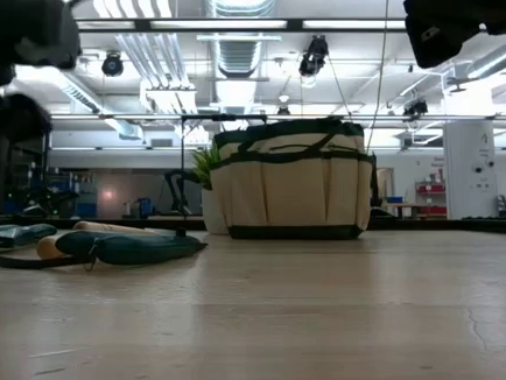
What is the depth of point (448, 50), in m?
0.370
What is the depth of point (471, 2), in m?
0.292
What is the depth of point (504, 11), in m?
0.291
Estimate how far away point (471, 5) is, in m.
0.292
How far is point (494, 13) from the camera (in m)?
0.295
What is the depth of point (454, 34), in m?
0.328
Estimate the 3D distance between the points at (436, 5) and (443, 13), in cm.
1.1
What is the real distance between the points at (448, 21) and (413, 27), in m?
0.100
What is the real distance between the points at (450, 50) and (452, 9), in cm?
8.5
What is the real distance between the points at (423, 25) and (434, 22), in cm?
10.3
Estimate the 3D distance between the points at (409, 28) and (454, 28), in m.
0.090
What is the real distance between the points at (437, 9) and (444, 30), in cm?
3.3
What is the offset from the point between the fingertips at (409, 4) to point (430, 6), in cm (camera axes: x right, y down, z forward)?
1.3, 0.5, -0.6
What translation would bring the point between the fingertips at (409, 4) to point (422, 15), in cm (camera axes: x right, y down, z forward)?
1.3, 0.7, 0.6
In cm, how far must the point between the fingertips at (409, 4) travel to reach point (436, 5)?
1.9
